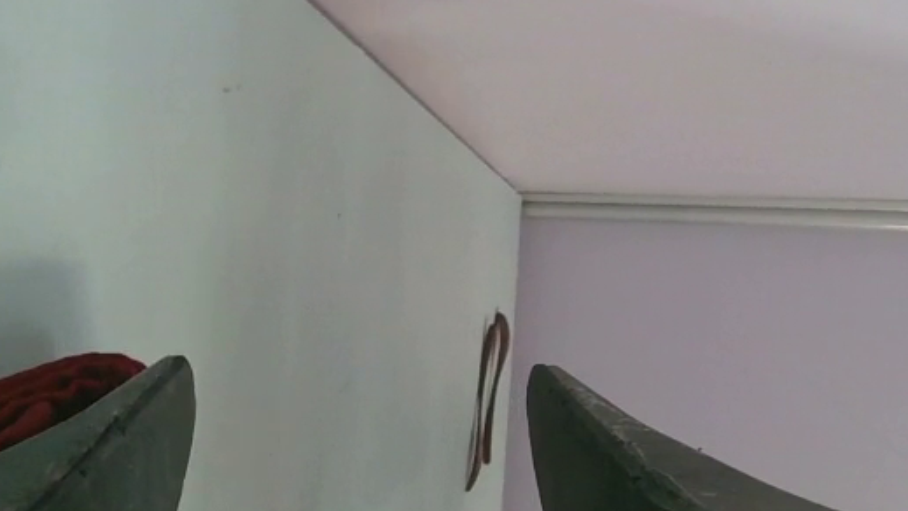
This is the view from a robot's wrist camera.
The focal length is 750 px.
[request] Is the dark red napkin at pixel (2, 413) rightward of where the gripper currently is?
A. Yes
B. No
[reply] B
